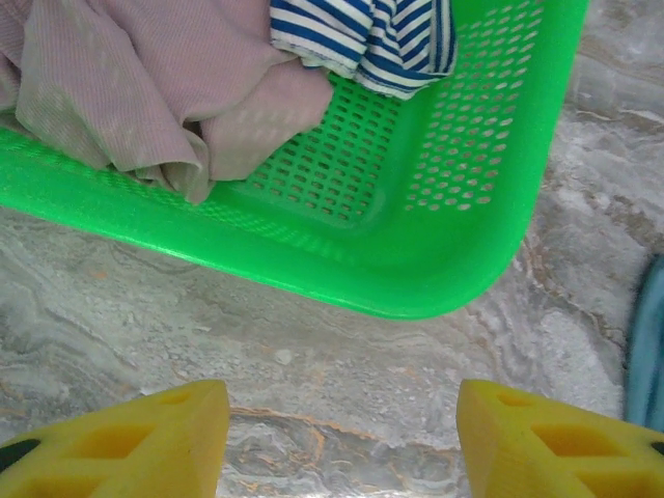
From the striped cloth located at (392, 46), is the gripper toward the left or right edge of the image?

left

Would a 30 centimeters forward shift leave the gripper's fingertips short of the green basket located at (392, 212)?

no

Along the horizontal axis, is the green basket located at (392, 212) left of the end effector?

no

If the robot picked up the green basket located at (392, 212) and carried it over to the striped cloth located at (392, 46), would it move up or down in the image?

up

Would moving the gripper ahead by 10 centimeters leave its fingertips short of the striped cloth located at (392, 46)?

yes

